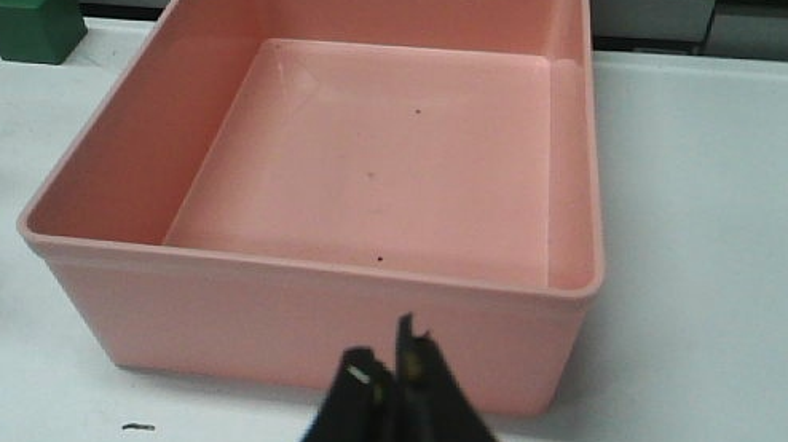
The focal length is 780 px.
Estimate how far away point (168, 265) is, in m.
0.32
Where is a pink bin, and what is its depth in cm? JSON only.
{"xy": [342, 144], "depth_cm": 51.1}
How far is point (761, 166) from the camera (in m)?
0.49
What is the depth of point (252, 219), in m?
0.46
